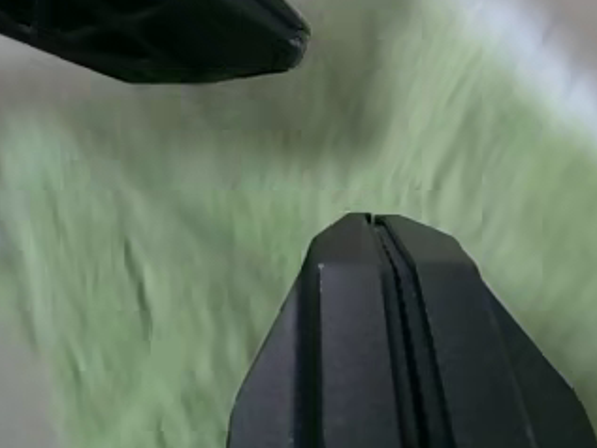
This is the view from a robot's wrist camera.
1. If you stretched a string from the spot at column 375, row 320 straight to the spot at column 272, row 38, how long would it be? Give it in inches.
Straight line: 3.0 in.
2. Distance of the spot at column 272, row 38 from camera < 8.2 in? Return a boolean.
True
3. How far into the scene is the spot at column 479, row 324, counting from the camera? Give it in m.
0.071 m.
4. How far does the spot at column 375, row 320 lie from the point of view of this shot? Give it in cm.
It's roughly 7.0 cm from the lens.
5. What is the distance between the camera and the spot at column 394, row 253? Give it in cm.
8.1 cm or so.
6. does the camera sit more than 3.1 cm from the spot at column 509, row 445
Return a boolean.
True
